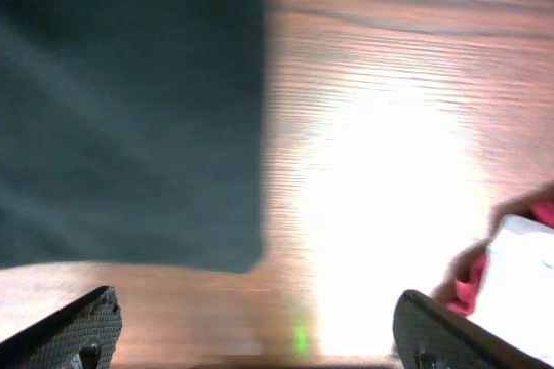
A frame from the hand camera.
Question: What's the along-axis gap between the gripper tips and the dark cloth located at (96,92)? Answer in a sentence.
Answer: The forward offset of the dark cloth from the gripper's fingertips along the tool axis is 7.8 cm.

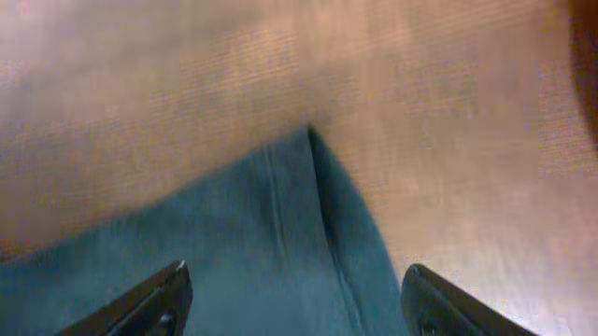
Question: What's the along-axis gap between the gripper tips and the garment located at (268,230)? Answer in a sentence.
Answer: The forward offset of the garment from the gripper's fingertips along the tool axis is 6.0 cm.

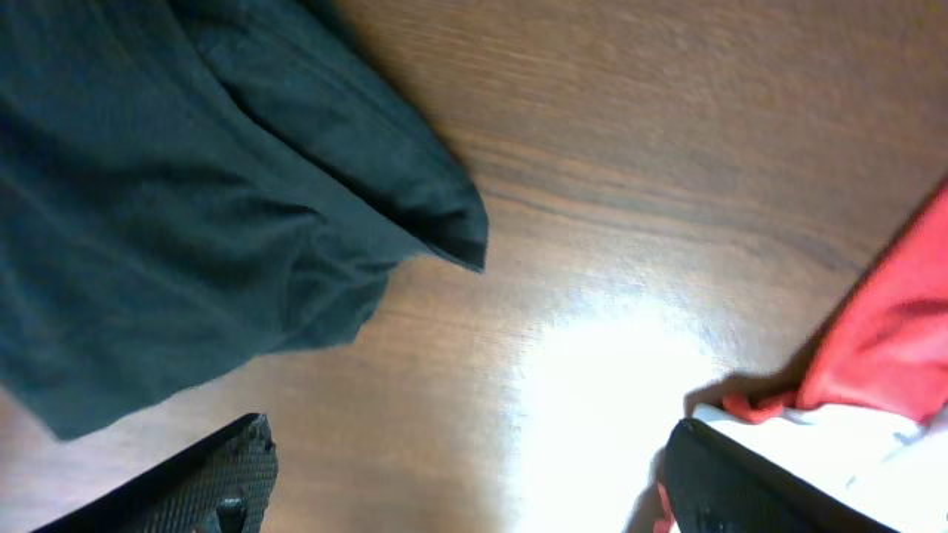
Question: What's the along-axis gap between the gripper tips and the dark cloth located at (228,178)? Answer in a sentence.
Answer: The forward offset of the dark cloth located at (228,178) from the gripper's fingertips along the tool axis is 16.4 cm.

